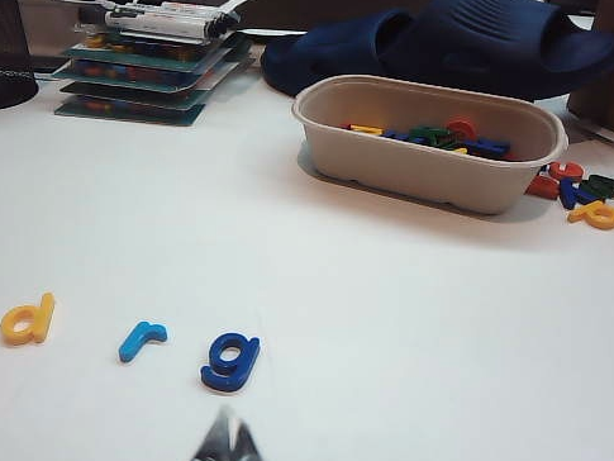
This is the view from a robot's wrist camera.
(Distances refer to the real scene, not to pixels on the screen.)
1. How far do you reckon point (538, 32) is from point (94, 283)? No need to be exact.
~38 centimeters.
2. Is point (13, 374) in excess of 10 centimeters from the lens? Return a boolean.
True
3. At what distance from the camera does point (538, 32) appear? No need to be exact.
~46 centimeters.
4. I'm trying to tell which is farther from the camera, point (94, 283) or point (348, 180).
Point (348, 180).
